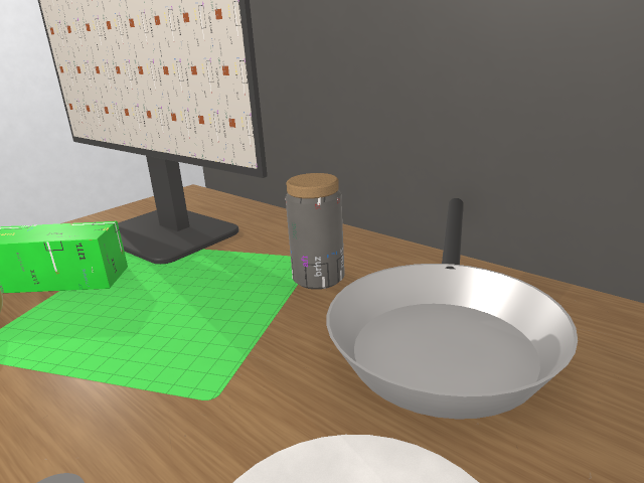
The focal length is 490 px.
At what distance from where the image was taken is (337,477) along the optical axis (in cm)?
37.0

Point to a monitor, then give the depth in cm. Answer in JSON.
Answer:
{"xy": [162, 101], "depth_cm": 73.6}

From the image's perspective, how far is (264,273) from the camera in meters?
0.709

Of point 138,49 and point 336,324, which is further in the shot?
point 138,49

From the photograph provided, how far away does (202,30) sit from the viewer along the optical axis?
62.9 cm

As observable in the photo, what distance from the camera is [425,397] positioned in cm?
40.6

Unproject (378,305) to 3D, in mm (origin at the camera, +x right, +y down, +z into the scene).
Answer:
(67, 76, 585)

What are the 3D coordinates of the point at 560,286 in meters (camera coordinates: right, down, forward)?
(0.304, 0.057, 0.629)

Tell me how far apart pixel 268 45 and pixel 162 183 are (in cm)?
32.1

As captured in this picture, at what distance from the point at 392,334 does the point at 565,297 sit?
22.9 cm

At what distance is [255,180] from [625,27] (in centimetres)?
71.5

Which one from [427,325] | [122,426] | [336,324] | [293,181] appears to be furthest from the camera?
[293,181]

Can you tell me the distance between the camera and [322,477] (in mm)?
370

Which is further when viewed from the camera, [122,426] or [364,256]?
[364,256]

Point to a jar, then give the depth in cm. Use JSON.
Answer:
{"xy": [315, 229], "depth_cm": 61.6}

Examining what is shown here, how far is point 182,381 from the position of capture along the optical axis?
49.5cm

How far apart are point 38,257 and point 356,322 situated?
445 millimetres

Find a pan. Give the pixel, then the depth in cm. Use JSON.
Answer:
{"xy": [451, 334], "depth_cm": 53.8}

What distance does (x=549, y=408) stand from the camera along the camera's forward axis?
0.435 meters

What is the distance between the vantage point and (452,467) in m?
0.365
